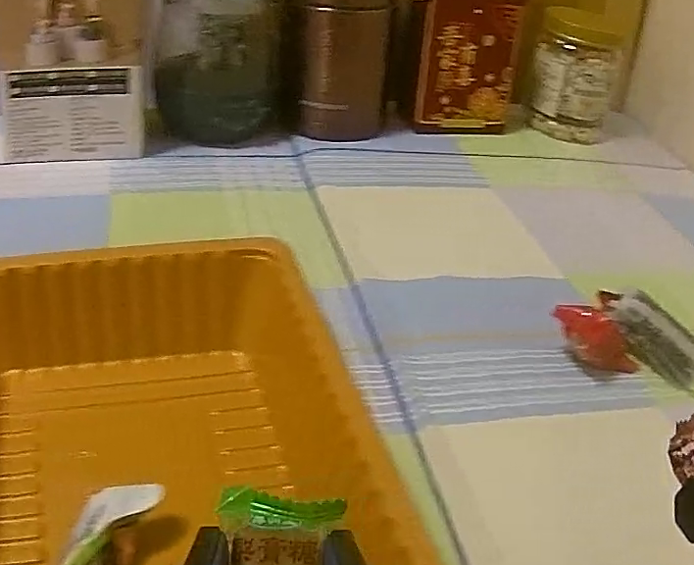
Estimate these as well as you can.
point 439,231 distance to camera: 60.0cm
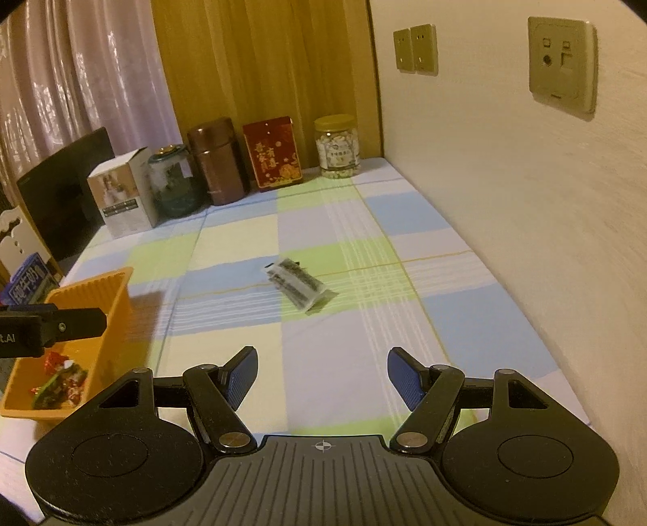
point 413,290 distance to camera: 37.9cm
